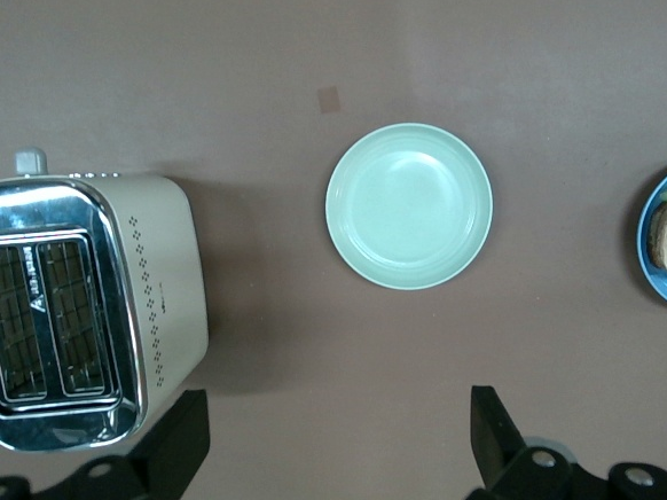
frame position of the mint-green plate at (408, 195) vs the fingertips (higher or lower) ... higher
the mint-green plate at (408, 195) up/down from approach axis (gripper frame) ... 70 mm up
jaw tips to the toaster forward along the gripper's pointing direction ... 216 mm
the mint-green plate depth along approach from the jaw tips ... 389 mm
